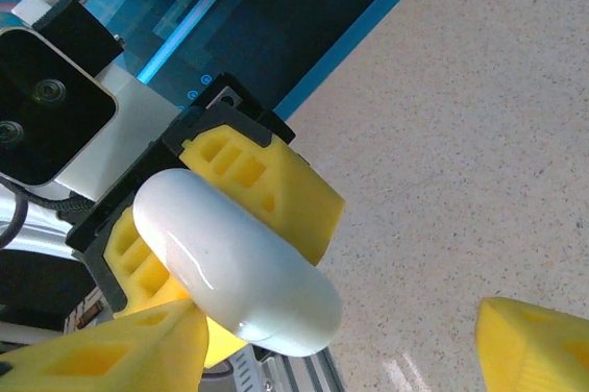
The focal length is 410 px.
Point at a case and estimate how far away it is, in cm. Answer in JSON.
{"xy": [235, 262], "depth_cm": 8.3}
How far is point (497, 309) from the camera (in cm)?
8.2
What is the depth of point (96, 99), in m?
0.150
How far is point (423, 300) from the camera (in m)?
0.415
